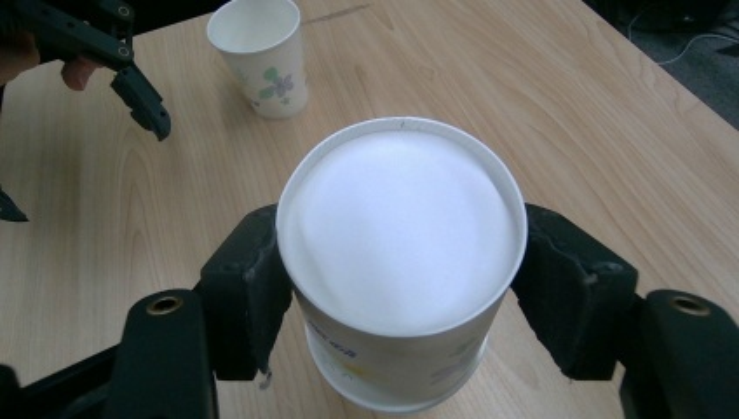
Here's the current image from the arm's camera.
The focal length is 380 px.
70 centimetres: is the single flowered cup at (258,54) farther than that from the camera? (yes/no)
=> No
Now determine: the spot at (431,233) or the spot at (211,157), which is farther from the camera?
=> The spot at (211,157)
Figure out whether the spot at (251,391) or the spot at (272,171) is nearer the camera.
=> The spot at (251,391)
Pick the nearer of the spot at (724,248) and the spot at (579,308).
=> The spot at (579,308)
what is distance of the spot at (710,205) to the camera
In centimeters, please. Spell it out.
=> Twenty-seven centimetres
